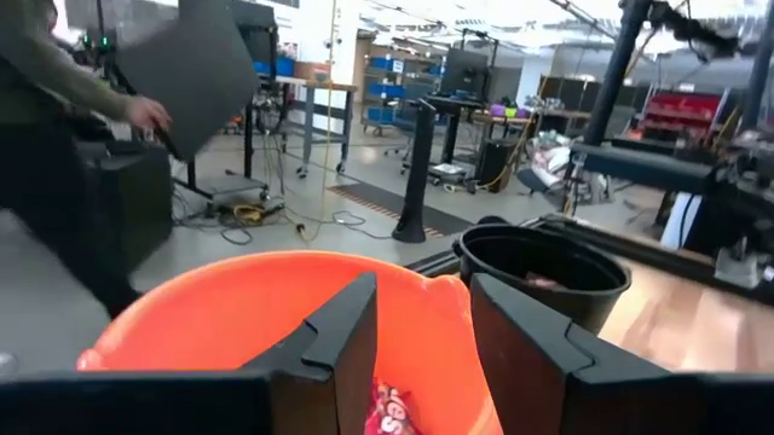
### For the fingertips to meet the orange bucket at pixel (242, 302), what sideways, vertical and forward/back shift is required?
left 95 millimeters, down 65 millimeters and forward 97 millimeters

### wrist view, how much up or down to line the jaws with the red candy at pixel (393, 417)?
down 115 millimeters

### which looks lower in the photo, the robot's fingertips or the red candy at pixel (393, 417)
the red candy at pixel (393, 417)

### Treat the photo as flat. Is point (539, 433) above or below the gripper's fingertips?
below

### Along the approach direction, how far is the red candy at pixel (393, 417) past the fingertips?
~64 millimeters

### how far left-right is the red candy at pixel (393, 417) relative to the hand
left 9 millimeters

